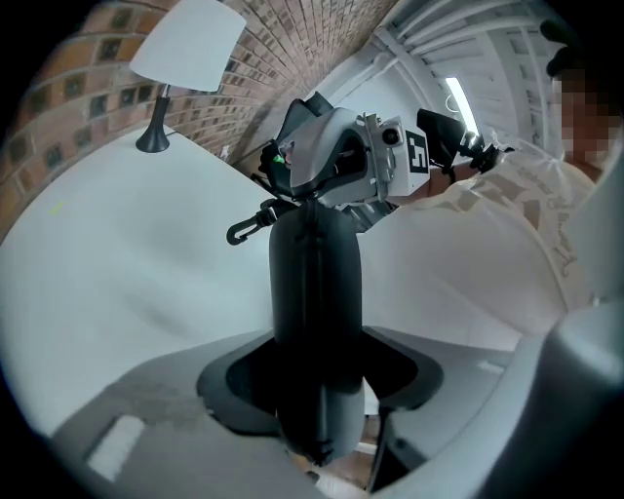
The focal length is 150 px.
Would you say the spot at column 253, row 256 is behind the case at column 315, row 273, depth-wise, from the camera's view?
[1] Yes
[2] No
[1]
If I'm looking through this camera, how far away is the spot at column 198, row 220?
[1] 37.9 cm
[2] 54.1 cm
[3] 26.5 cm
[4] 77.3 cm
[3]
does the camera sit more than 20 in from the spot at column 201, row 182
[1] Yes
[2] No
[2]
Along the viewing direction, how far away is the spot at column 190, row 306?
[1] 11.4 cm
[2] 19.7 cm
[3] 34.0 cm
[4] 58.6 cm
[2]
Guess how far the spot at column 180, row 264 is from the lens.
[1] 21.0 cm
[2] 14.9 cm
[1]
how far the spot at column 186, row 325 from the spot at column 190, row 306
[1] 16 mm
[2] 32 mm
[2]
